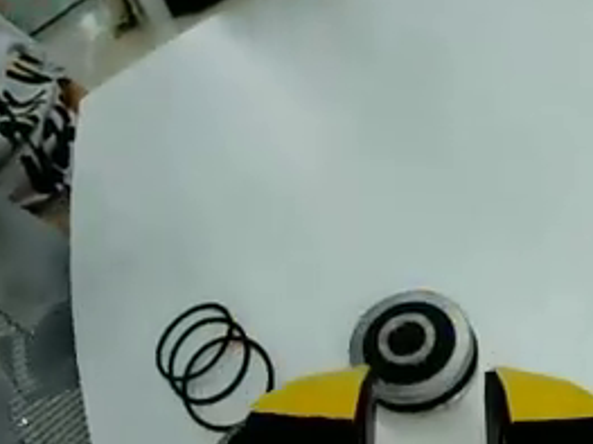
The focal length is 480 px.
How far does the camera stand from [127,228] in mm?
302

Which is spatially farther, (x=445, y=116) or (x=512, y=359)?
(x=445, y=116)

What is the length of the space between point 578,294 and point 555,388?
0.260ft

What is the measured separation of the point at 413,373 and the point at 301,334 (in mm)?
62

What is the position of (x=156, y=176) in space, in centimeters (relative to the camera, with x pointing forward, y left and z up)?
(33.1, 10.1, 2.8)

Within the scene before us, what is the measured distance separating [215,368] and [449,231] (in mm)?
119

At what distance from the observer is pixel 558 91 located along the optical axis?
0.227 metres

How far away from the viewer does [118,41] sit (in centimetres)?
377.7

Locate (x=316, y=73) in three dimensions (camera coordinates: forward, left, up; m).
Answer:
(0.346, -0.013, 0.110)

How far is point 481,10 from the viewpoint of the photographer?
1.062 feet

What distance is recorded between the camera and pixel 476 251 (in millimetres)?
185

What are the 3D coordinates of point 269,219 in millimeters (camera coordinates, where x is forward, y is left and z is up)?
(252, 14, 1)

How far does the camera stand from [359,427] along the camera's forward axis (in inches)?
3.58

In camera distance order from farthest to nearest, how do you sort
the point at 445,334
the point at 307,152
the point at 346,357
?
the point at 307,152
the point at 346,357
the point at 445,334

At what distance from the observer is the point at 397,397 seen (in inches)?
5.61

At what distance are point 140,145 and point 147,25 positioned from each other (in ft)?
12.711

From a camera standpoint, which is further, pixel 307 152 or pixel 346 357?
pixel 307 152

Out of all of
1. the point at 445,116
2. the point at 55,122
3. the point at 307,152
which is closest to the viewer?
the point at 445,116

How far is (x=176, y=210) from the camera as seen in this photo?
0.292 m

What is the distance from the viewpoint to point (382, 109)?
279 millimetres

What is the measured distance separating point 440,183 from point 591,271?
0.281 feet

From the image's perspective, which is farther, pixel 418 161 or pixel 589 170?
pixel 418 161

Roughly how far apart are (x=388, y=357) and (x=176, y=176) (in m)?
0.216
